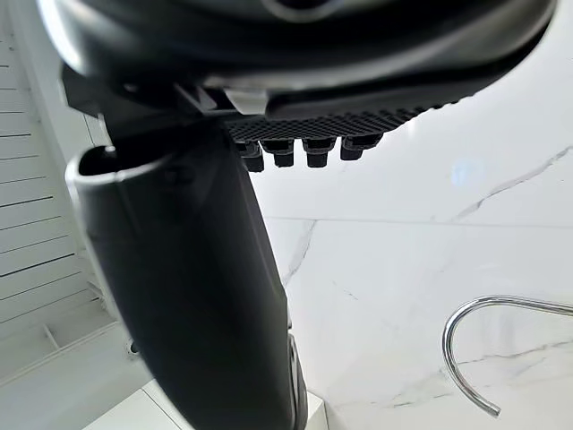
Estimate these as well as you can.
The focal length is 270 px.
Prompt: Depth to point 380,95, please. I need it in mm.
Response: 63 mm

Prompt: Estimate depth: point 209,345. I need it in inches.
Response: 2.4 in

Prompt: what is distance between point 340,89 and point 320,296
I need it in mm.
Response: 860 mm

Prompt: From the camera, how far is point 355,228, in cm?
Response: 72.0 cm

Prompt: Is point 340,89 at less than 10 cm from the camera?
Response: yes

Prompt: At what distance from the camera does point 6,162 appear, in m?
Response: 1.459 m

